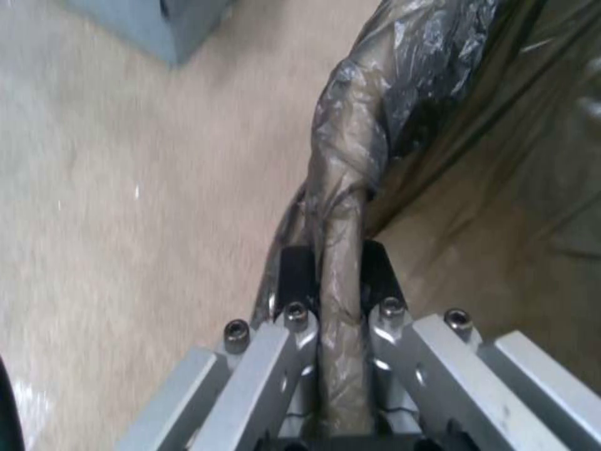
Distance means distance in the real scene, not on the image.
- straight-line distance pixel (123, 308) to pixel (220, 229): 12.6 cm
- pixel (312, 100) camera distance: 47.2 cm
- depth reading for pixel (288, 138): 44.3 cm
- more distant of pixel (280, 164) / pixel (141, 363): Pixel (280, 164)
- pixel (123, 308) depth value: 34.0 cm
